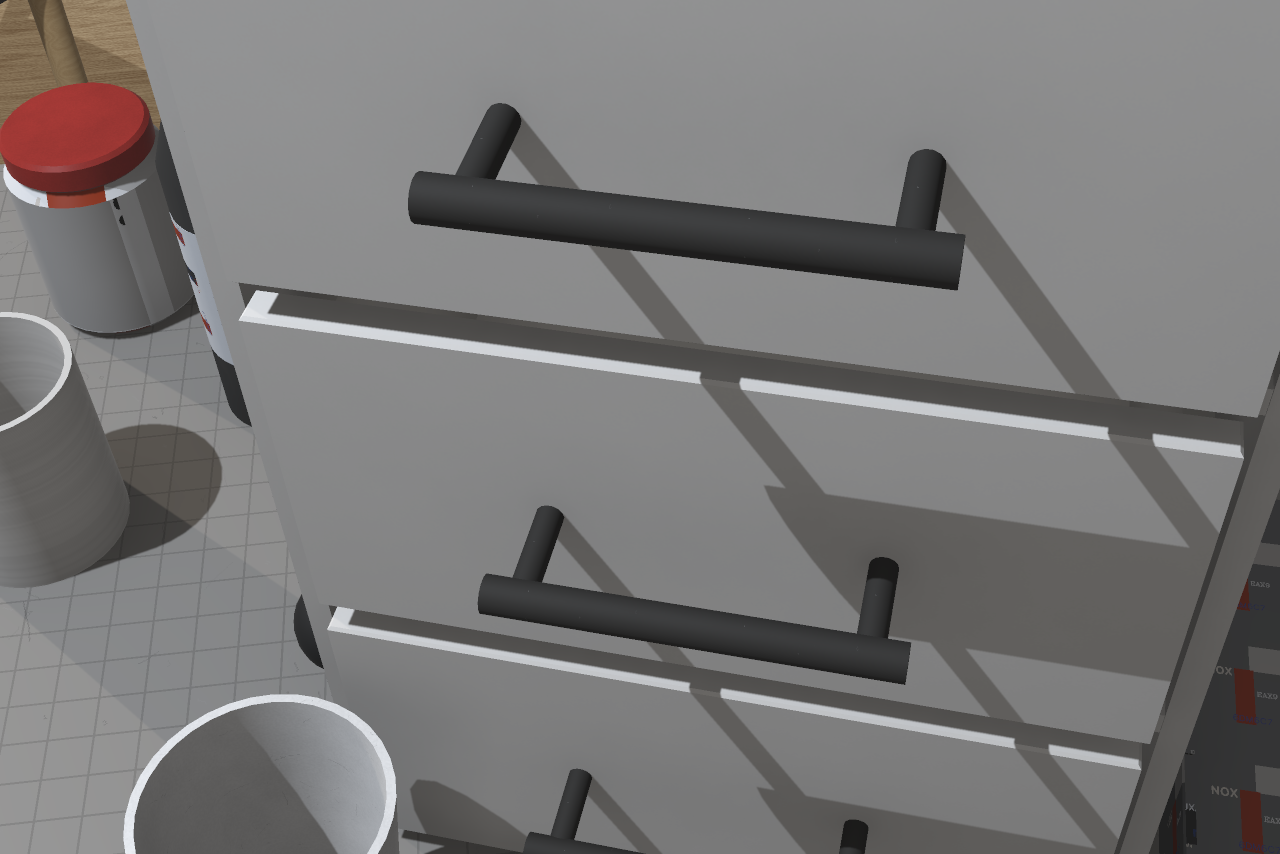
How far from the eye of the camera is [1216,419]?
393mm

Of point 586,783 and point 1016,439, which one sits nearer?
point 1016,439

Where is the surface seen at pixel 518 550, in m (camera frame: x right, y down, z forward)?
(-0.035, 0.035, 0.474)

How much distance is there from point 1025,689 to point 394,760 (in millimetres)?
226

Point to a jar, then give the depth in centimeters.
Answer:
(95, 206), 75.9 centimeters

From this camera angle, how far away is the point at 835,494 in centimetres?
42.6

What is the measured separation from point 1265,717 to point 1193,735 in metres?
0.028

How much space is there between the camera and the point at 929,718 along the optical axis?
1.622 feet

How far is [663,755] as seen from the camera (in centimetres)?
53.4

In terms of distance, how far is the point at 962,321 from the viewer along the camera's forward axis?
37.5 cm

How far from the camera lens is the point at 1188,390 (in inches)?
14.74

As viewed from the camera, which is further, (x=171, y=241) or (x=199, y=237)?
(x=171, y=241)

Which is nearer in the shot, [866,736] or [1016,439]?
[1016,439]

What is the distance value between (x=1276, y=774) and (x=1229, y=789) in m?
0.018

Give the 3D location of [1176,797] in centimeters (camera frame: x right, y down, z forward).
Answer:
(18.8, 13.0, 58.2)

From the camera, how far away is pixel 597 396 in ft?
1.380

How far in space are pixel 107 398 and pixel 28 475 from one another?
126 millimetres

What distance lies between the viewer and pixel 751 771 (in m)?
0.529
